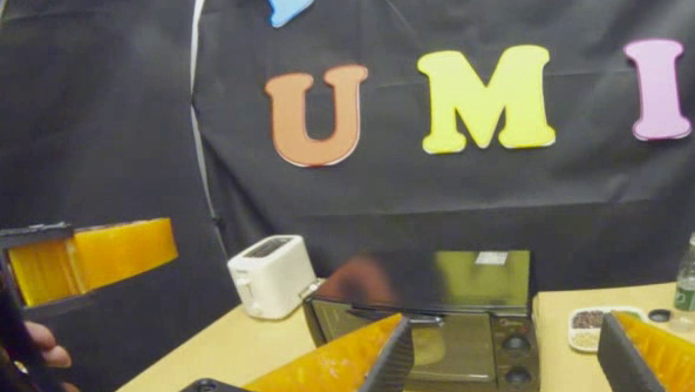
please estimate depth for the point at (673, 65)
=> 25.8 in
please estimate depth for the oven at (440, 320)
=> 18.6 in
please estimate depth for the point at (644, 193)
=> 29.5 in
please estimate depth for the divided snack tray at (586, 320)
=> 22.5 in
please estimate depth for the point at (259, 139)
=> 44.2 in
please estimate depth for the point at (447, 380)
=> 20.2 in
